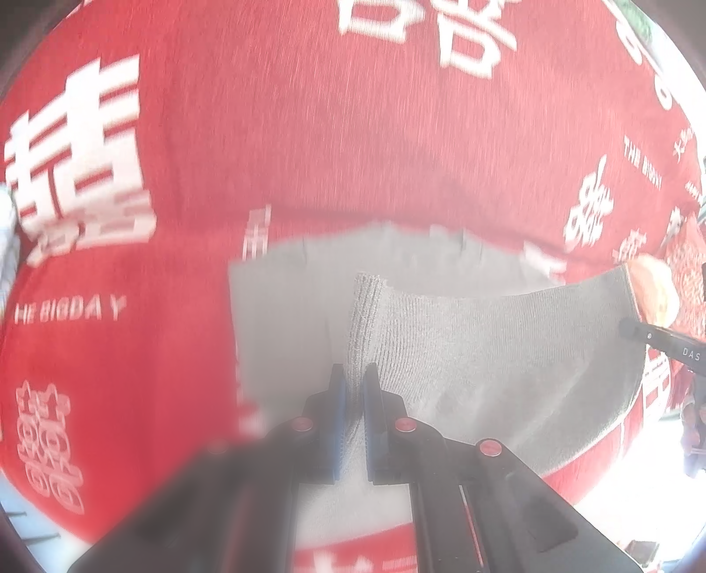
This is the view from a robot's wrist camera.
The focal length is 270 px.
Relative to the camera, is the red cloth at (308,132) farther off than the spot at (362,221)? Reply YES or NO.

NO

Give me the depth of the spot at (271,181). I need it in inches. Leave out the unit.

12.1

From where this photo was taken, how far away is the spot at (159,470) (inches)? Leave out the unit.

7.6

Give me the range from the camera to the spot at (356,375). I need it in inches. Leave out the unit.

5.3

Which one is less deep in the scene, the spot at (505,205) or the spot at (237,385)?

spot at (237,385)

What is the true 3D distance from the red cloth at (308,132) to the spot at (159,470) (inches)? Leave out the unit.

16.3

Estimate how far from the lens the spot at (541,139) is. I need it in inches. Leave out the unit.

11.1

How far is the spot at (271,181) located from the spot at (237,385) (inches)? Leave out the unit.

9.6

